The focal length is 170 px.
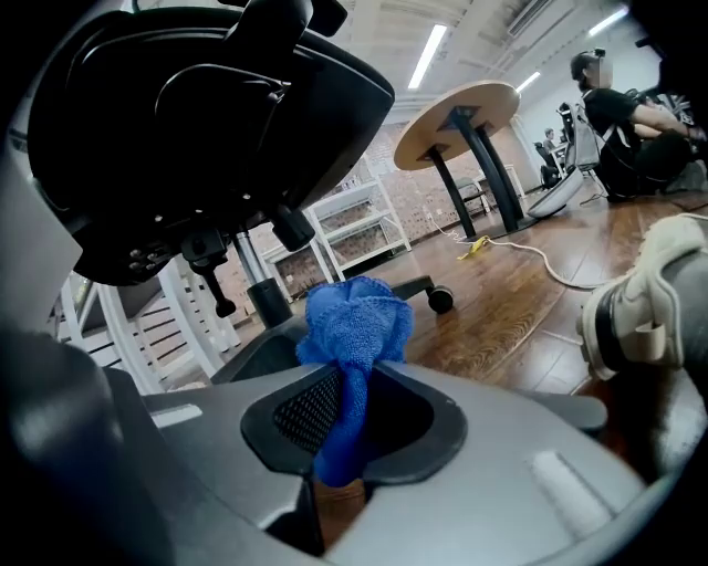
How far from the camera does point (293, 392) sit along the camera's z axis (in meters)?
0.060

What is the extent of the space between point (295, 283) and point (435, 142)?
245.5cm

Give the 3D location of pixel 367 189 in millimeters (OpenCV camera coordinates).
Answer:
(167, -1244, 2151)

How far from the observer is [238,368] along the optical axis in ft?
0.532

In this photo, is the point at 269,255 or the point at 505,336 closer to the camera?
the point at 505,336

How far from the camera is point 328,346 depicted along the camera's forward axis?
10.7 centimetres

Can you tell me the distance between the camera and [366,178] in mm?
2462

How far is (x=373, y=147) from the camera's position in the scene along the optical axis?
8.555 feet

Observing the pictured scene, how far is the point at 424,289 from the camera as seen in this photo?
14.42 inches

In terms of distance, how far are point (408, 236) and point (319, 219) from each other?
1510 mm

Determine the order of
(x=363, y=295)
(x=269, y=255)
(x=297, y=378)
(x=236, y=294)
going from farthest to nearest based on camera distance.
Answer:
(x=236, y=294) > (x=269, y=255) > (x=363, y=295) > (x=297, y=378)

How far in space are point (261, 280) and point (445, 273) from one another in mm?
676

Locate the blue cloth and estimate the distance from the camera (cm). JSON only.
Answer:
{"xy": [355, 322], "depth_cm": 10.8}

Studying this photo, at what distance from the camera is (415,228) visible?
8.976ft

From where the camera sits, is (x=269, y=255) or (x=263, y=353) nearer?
(x=263, y=353)

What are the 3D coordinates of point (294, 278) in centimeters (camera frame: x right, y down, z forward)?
(-96.7, -1.5, 254.9)

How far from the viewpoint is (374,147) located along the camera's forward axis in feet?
8.562

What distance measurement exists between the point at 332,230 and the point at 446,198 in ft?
7.326
